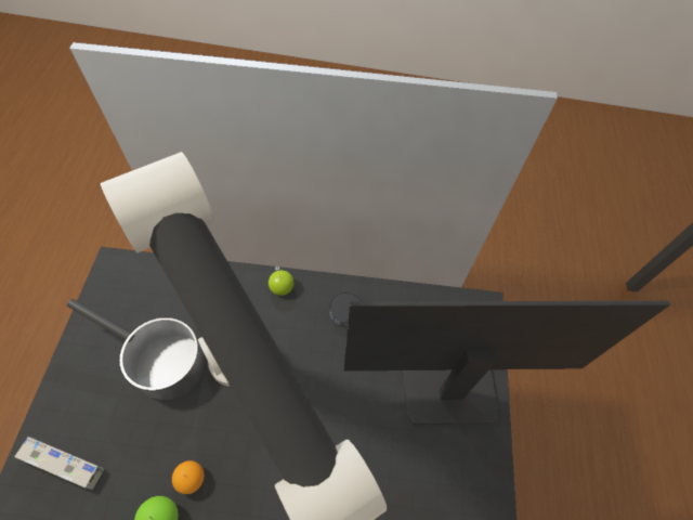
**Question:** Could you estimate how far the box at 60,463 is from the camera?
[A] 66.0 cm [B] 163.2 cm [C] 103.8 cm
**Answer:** C

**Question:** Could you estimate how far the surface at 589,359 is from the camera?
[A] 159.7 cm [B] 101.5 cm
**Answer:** B

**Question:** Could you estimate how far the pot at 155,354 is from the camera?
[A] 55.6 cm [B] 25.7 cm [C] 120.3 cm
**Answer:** C

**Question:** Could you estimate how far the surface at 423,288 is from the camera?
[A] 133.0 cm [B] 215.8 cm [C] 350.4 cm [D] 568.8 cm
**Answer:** A

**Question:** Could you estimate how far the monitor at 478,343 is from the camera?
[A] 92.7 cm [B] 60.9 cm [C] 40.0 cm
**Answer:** A

